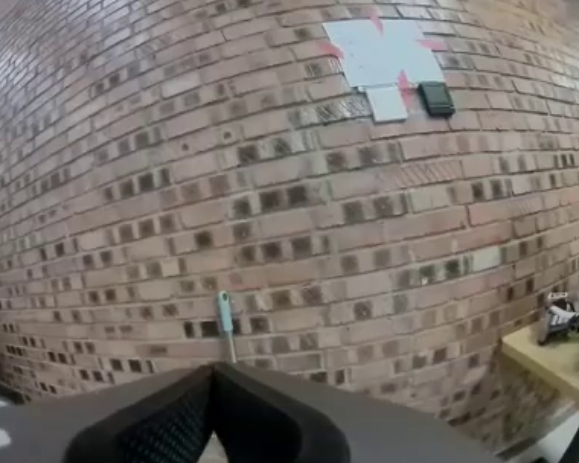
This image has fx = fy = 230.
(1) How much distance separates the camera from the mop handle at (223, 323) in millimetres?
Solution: 551 mm.
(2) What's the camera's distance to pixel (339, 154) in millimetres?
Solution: 566 mm.
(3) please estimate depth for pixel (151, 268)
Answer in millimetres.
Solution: 541 mm.
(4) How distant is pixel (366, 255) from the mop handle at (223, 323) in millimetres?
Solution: 398 mm.
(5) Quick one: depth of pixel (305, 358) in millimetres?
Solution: 573 mm.
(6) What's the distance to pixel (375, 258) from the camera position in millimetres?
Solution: 578 mm.
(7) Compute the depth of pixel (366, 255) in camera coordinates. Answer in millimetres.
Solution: 576 mm.
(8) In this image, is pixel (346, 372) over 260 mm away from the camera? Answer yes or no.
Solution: Yes.
